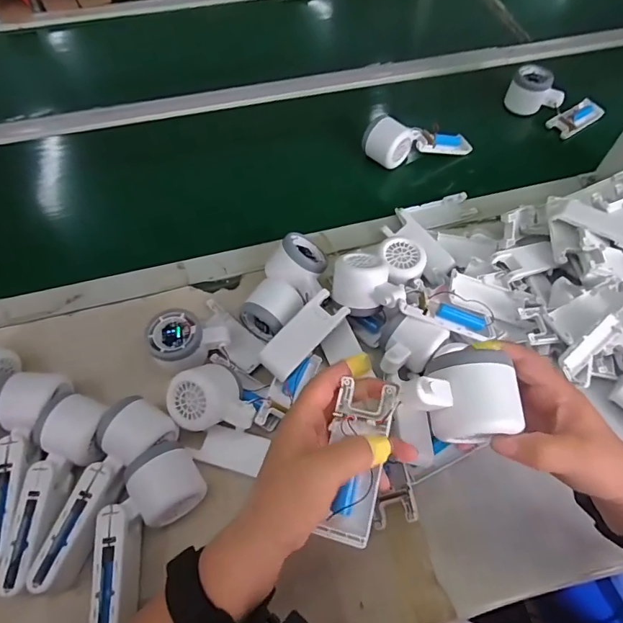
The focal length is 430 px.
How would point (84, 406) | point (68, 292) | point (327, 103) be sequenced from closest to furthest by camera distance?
point (84, 406) < point (68, 292) < point (327, 103)

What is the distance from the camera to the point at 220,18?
924 millimetres

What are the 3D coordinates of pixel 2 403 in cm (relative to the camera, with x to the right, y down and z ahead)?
(-28.5, 8.6, 39.1)

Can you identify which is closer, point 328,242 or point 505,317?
point 505,317

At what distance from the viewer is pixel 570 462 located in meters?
0.27

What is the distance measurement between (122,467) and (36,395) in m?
0.12

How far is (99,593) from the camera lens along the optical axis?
0.33 metres

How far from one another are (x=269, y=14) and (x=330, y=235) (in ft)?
2.18

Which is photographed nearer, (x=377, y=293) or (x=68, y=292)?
(x=377, y=293)

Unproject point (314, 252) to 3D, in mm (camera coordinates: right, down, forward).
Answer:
(3, -67, 505)

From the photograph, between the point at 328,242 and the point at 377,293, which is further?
the point at 328,242

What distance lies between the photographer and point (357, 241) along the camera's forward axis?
561 millimetres

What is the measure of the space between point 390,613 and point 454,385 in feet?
0.74

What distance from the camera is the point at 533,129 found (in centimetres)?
71.1

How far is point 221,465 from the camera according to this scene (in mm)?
410

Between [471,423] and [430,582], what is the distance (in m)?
0.18

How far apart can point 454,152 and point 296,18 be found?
1.858 feet

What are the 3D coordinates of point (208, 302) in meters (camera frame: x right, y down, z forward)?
(-0.121, -0.010, 0.507)

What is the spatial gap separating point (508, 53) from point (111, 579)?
0.99m

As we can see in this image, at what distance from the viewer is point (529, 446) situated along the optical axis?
0.888ft

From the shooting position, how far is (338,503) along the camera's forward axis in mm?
278

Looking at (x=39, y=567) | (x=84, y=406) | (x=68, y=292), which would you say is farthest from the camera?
(x=68, y=292)

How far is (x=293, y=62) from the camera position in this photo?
1032 mm
